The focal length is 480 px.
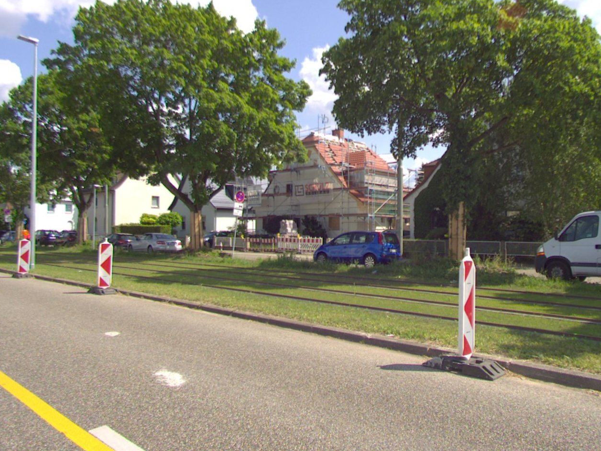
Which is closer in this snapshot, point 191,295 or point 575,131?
point 191,295

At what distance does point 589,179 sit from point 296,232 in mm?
22104

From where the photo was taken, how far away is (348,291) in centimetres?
1226

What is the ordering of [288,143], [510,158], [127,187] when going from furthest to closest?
1. [127,187]
2. [288,143]
3. [510,158]

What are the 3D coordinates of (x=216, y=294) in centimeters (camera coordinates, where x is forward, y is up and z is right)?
(1155, -159, -195)

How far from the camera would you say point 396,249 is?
62.1 ft

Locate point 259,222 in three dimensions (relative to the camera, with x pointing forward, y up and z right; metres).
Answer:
(45.59, 0.27, -3.75)

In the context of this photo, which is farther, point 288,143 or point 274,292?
point 288,143

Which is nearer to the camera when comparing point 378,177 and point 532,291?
point 532,291

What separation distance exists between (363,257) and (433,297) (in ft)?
26.7

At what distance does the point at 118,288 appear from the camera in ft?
41.7

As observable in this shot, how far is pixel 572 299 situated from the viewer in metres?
10.4

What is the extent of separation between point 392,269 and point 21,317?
10.8 metres

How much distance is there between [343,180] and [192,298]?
97.0ft

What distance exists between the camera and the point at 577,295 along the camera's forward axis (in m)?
10.9

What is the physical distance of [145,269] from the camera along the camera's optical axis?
20.3 metres

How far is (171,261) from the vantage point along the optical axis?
25.7 meters

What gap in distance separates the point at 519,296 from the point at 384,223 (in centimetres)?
2903

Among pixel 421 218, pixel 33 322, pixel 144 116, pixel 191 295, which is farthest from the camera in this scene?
pixel 421 218

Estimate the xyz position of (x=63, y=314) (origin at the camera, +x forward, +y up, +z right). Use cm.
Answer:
(890, -153, -415)

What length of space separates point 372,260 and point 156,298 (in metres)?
10.1

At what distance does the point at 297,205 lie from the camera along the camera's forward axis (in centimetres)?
4188

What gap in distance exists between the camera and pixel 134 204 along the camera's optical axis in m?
64.4
